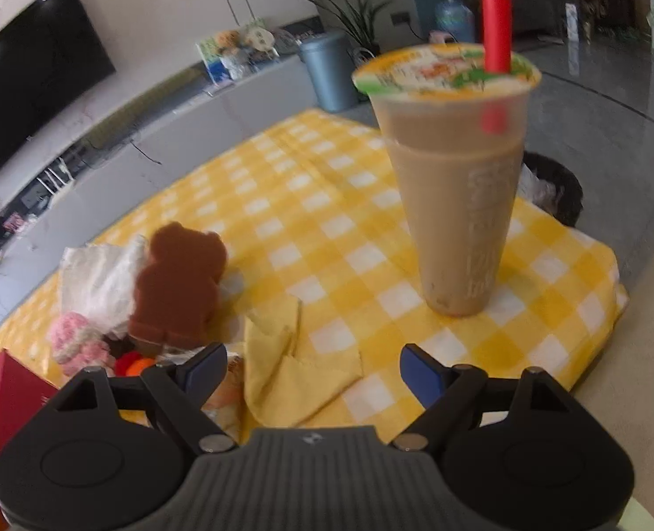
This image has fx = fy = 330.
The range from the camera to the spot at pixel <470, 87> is 9.6 cm.
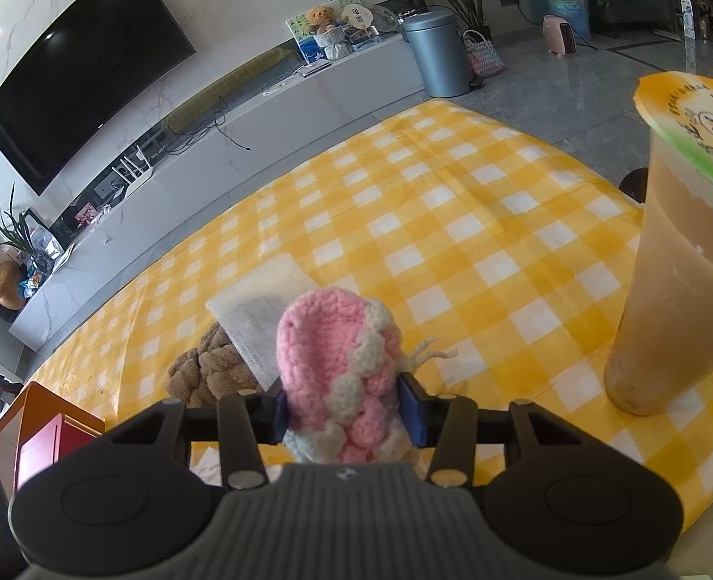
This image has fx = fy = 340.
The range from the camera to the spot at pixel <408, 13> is 123.7 cm.
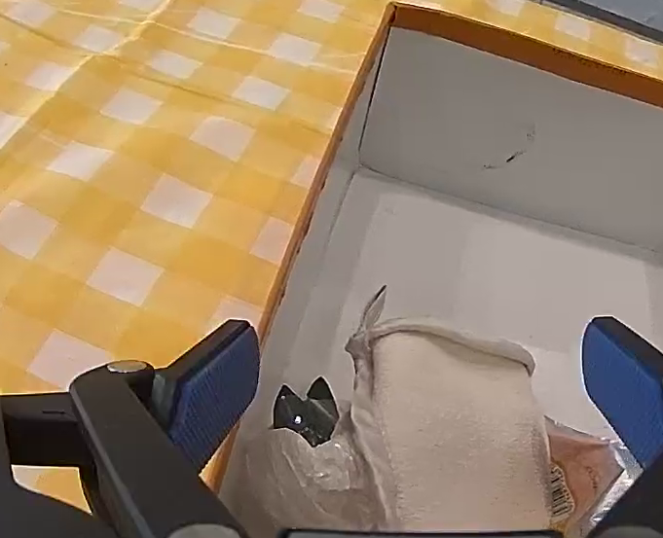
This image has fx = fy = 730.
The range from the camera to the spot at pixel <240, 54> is 44.3 cm.
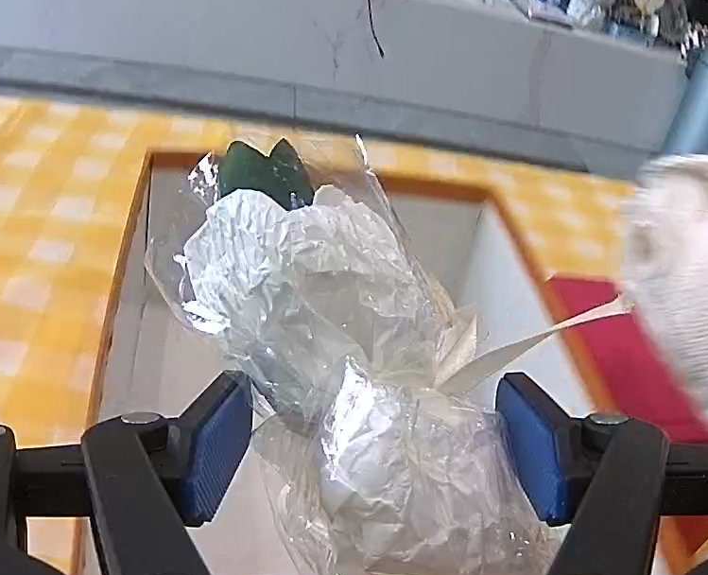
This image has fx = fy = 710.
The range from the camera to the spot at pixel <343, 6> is 156.8 cm.
